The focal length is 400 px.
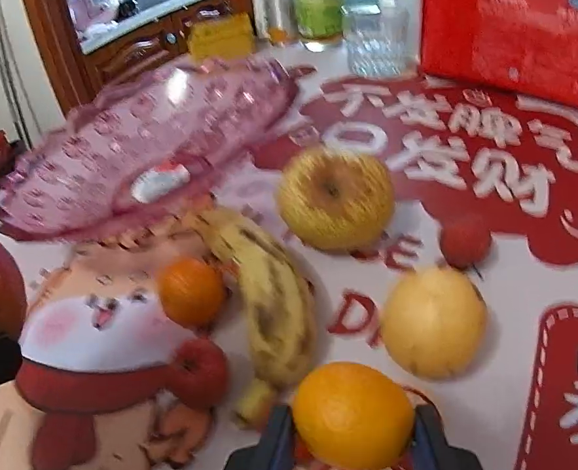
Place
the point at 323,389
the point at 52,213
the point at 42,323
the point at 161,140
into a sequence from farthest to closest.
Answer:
the point at 161,140 > the point at 52,213 > the point at 42,323 > the point at 323,389

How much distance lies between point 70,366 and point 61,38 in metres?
1.204

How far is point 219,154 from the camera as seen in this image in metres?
0.363

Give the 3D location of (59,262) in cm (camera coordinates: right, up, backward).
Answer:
(-19.9, -1.4, -30.7)

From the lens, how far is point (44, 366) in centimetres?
23.0

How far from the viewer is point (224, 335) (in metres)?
0.223

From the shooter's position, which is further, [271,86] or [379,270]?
[271,86]

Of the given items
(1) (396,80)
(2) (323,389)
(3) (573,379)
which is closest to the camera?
(2) (323,389)

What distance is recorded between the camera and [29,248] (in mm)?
335

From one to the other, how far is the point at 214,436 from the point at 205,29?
0.665 metres

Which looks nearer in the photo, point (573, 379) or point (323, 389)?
point (323, 389)

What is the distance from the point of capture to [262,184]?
325 mm

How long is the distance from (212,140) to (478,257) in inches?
10.64

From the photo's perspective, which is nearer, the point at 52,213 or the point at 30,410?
the point at 30,410

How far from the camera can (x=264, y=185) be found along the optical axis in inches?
12.76

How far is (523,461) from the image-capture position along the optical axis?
140mm

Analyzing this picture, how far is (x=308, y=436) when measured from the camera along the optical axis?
100 millimetres

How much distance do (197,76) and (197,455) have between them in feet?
1.191

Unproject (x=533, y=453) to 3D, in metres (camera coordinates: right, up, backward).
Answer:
(0.114, -0.100, -0.142)

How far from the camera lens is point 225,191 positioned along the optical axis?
1.072ft

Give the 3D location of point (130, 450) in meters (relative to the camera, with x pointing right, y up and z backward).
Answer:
(-0.089, -0.108, -0.180)

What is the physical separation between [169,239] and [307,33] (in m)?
0.439

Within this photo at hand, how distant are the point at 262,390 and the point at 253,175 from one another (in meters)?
0.201
